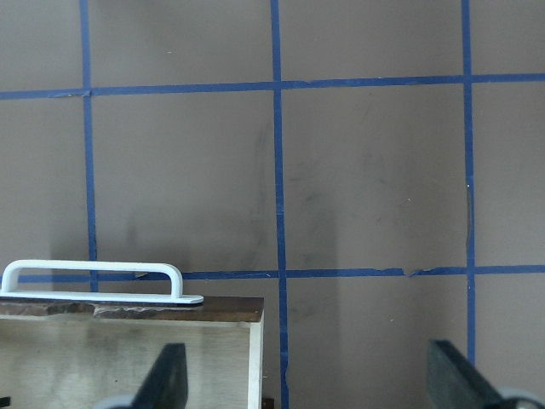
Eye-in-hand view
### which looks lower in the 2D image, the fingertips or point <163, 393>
point <163, 393>

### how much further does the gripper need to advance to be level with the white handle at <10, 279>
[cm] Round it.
~19 centimeters

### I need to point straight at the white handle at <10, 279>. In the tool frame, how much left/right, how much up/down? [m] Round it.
left: 0.25 meters / down: 0.03 meters

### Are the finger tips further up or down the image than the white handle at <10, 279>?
down

